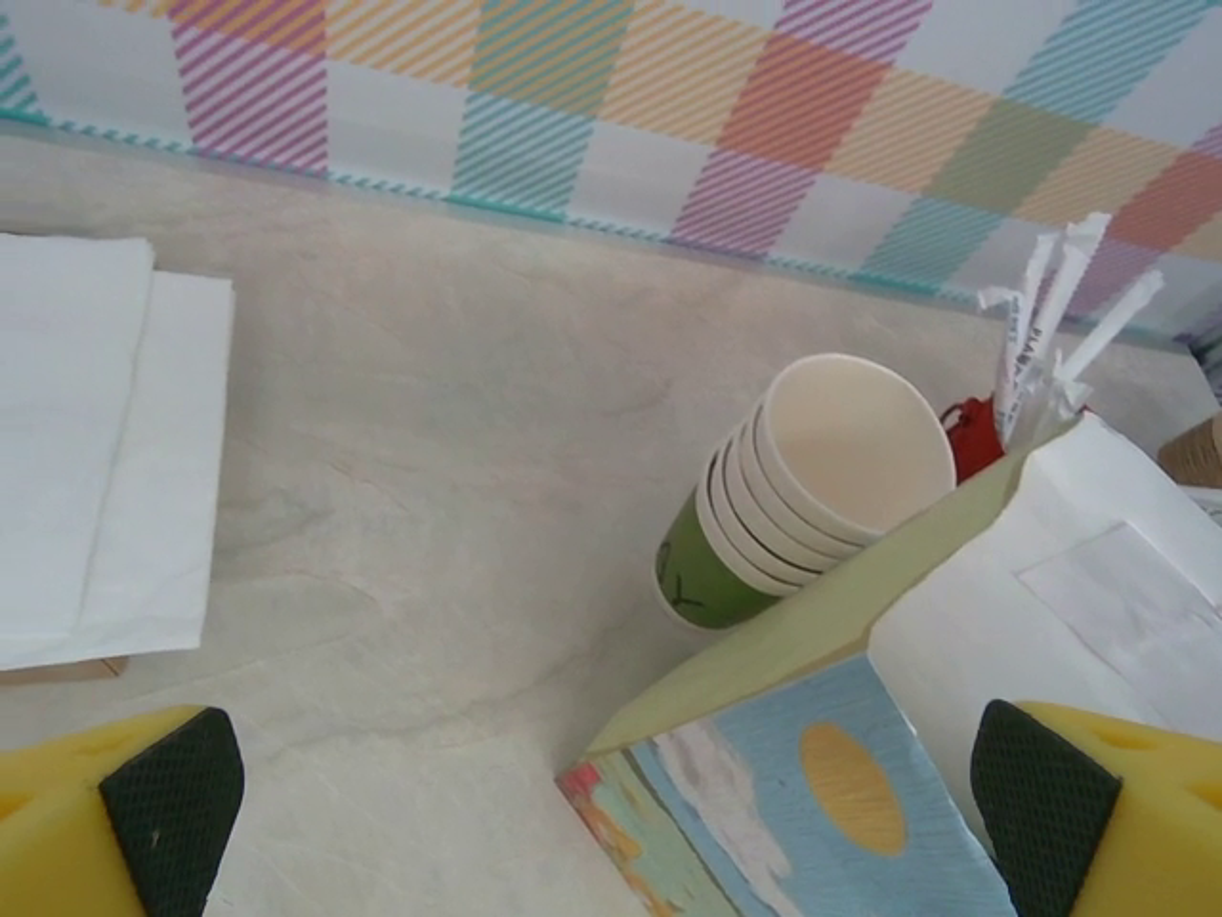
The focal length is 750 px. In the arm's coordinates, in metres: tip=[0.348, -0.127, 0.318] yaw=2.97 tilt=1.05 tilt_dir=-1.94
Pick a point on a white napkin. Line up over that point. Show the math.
White napkin: at (73, 304)
Spot straight below the gripper: (394, 878)
Error right in the image ≈ -0.185 m
Error up in the image ≈ 0.233 m
Image right, in the arm's axes = (cos(yaw), sin(yaw)) = (cos(2.97), sin(2.97)) = (-0.985, 0.171)
Image up, in the arm's axes = (-sin(yaw), cos(yaw)) = (-0.171, -0.985)
Move = error right · image right + error up · image up = -0.185 · (-0.985, 0.171) + 0.233 · (-0.171, -0.985) = (0.142, -0.261) m
Target = tip + move = (0.348, -0.127) + (0.142, -0.261) = (0.490, -0.388) m
Length of the move = √(0.142² + (-0.261)²) = 0.297 m
Lined up before moving (within 0.02 m)? 0.297 ≥ 0.02, so no
